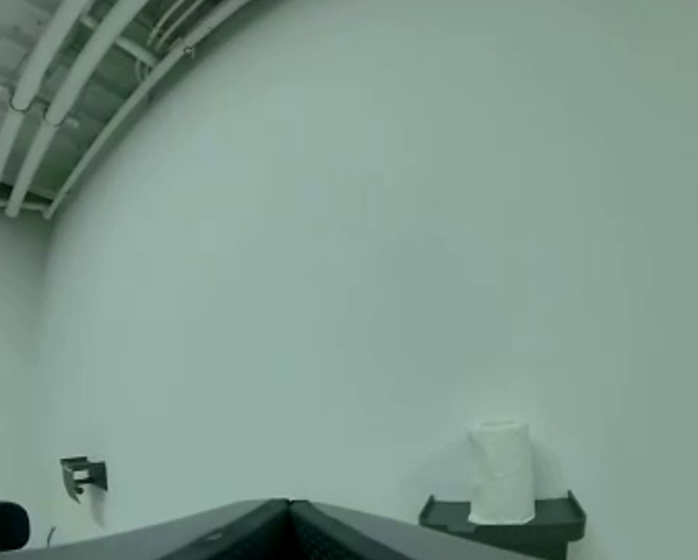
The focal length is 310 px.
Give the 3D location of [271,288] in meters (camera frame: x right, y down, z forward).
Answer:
(-0.149, 0.014, 0.593)

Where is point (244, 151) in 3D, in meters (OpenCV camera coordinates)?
(-0.255, -0.335, 0.761)

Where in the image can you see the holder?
(506, 536)

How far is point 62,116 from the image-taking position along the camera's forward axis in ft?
3.58

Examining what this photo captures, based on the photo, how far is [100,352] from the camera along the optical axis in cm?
86.7

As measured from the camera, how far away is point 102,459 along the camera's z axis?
0.72 metres

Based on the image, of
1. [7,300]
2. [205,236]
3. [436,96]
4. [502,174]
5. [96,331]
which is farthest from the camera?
[7,300]

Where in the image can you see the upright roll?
(502, 468)

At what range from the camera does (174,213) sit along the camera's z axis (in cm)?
83.8

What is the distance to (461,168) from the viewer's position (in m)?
0.50

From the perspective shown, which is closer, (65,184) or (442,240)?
(442,240)

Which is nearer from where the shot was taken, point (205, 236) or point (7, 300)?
point (205, 236)

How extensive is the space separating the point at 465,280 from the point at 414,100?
368 mm

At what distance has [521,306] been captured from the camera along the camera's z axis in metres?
0.41

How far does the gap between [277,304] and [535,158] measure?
49.7cm

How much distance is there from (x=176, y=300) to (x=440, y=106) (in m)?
0.73

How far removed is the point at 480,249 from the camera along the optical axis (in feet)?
1.49

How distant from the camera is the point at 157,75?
109.5 cm

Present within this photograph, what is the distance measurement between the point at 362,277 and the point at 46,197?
250.7 centimetres
